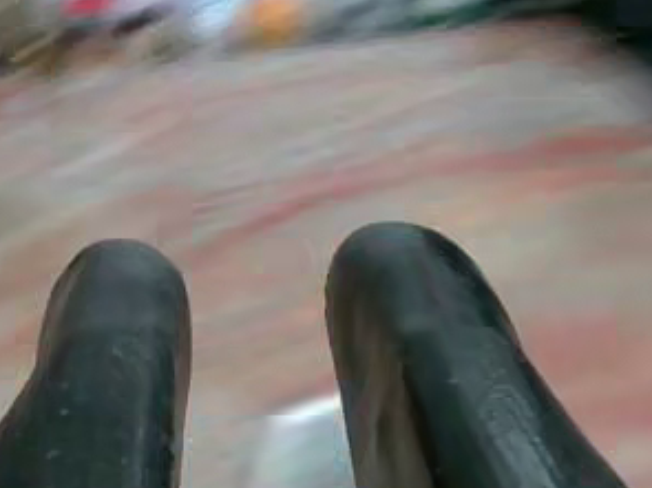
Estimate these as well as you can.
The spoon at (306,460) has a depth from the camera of 32.3 cm.
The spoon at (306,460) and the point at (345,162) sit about 33.1 cm from each other.
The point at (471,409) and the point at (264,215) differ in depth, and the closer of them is the point at (471,409).
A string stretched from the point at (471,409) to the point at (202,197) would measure 52.3 cm.
